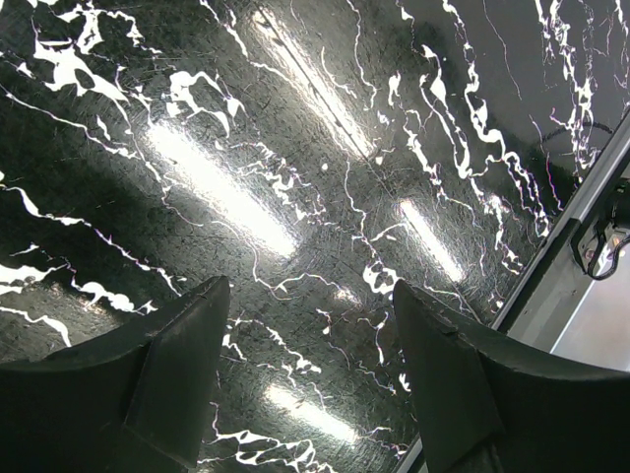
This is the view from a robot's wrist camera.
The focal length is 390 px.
In camera coordinates, the spot at pixel [537, 30] has a depth of 35.6cm.
In the depth comparison of the spot at pixel [110, 98] and the spot at pixel [575, 15], the closer one is the spot at pixel [110, 98].
From the lens, the spot at pixel [427, 148] is about 31.4cm away.
